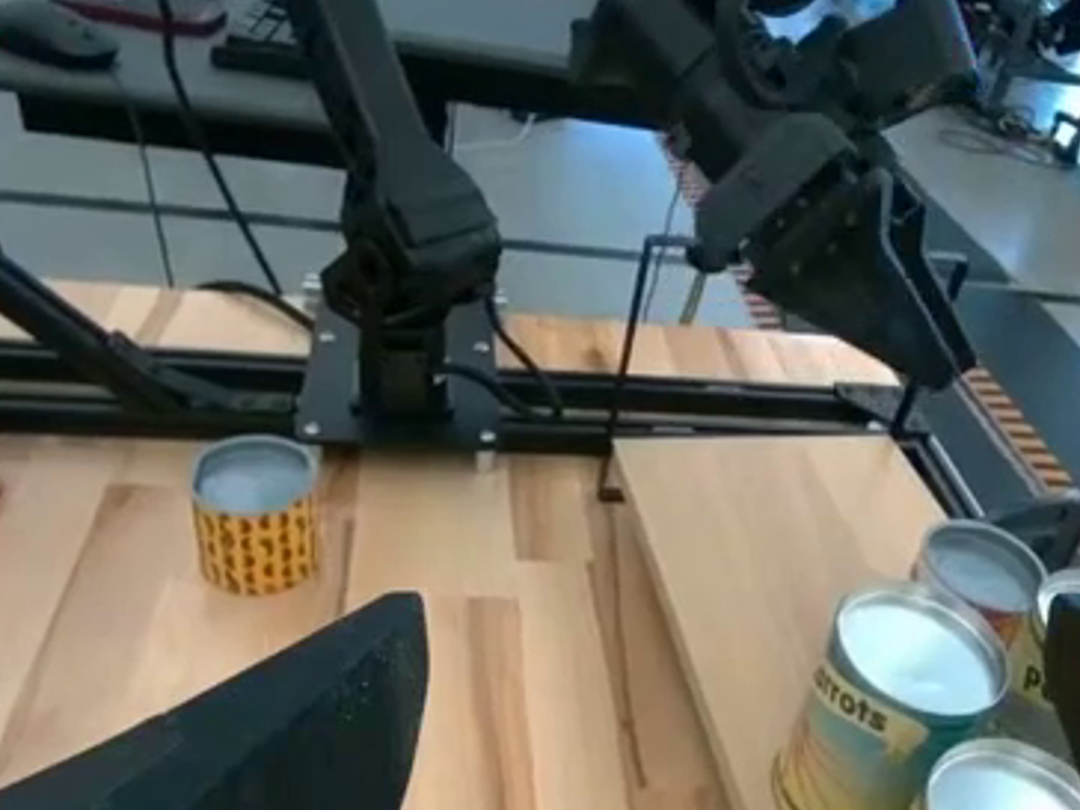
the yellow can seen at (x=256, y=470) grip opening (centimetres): 5.7
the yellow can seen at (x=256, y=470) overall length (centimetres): 8.6
